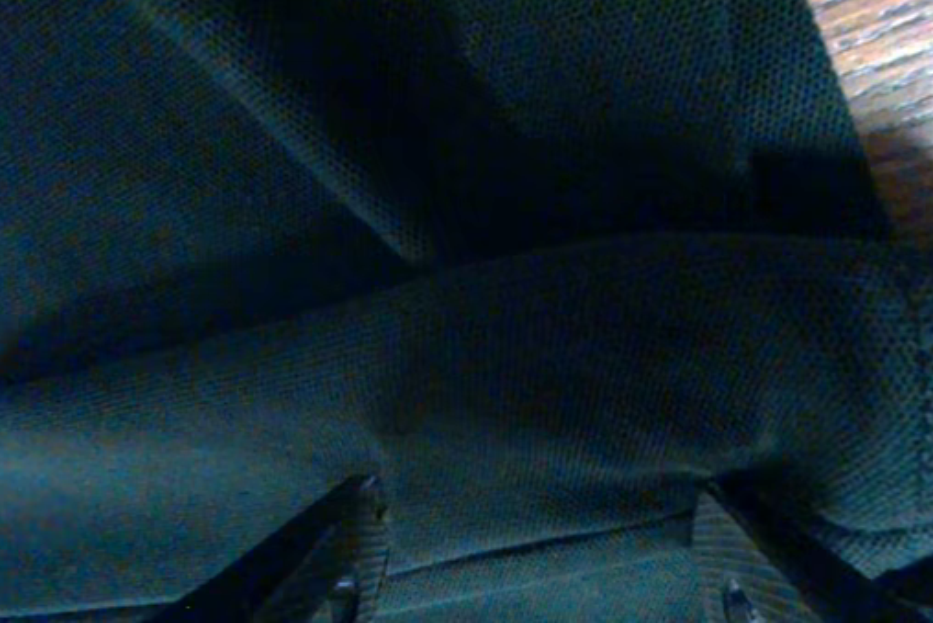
[INFO] the long black fabric garment at <423, 225> left-right relation to gripper: Left.
[INFO] the long black fabric garment at <423, 225> range from camera: 0.087 m.
